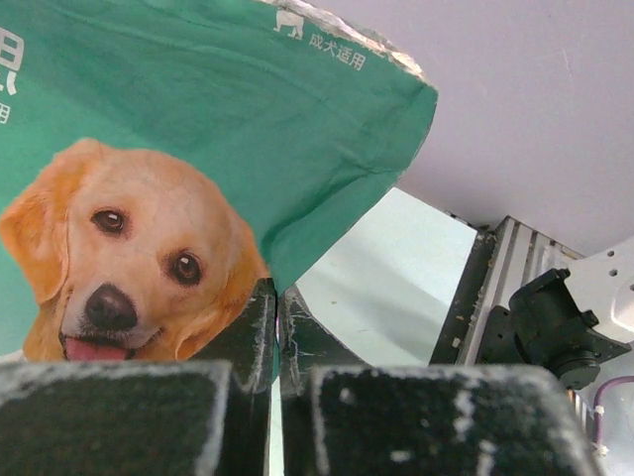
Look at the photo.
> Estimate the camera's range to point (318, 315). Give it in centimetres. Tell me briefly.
From where the picture was taken, point (318, 315) is about 47.9 centimetres away.
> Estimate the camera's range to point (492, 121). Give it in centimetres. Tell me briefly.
From where the picture was taken, point (492, 121) is about 64.2 centimetres away.
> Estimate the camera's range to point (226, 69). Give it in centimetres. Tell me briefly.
From where the picture was taken, point (226, 69) is about 11.9 centimetres away.
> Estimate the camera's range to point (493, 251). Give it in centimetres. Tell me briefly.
From where the picture was taken, point (493, 251) is about 66.0 centimetres away.
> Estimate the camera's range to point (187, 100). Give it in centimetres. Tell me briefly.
From where the picture was taken, point (187, 100) is about 12.4 centimetres away.
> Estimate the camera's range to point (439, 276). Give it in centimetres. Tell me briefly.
From where the picture was taken, point (439, 276) is about 57.9 centimetres away.
